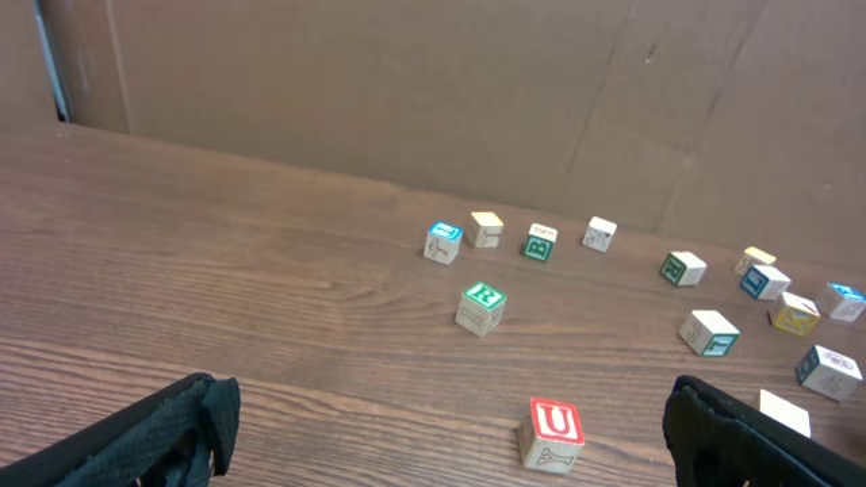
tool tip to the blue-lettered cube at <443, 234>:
14.1 in
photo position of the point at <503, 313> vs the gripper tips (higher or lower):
higher
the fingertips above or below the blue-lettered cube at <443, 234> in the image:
below
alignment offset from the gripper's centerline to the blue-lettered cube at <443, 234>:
right: 0.4 in / down: 4.6 in
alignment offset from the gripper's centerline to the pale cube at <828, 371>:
right: 13.3 in / down: 7.4 in
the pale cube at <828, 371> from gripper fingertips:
17.5 in
